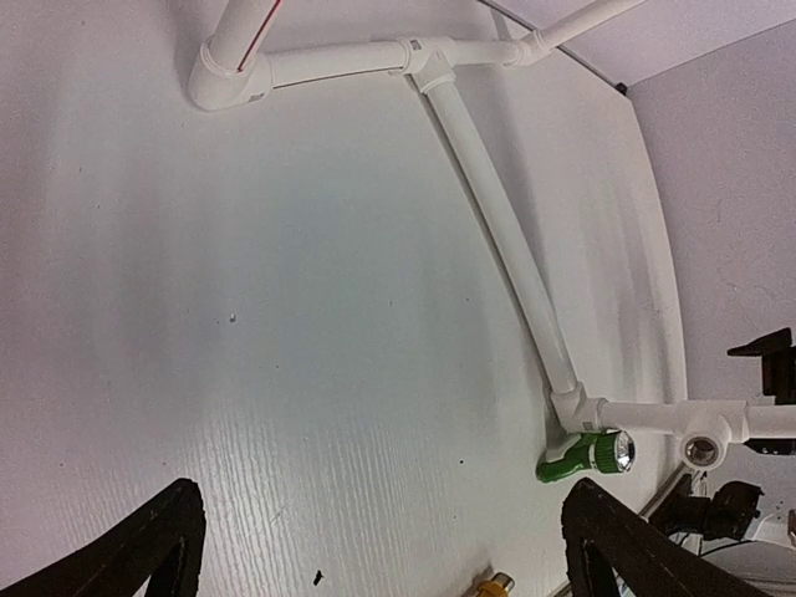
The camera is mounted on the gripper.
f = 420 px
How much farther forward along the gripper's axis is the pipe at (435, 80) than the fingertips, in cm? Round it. about 30cm
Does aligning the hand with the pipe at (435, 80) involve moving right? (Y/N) Y
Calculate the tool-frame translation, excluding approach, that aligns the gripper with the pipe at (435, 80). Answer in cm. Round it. right: 4cm / up: 11cm
